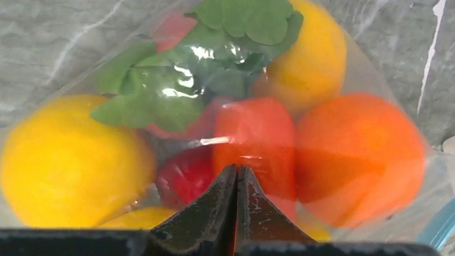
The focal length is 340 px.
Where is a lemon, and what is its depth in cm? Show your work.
Pixel: (71, 162)
Endpoints: (16, 214), (117, 128)
Span in the image = sqrt((117 - 16)**2 + (214 - 128)**2) = 133 px
Real span ~ 6.5 cm
Distance = focal length * real span / span in the image = 340 * 6.5 / 133 = 16.6 cm
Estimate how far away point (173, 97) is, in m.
0.165
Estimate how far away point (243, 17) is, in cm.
17.0
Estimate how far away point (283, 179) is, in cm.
15.7
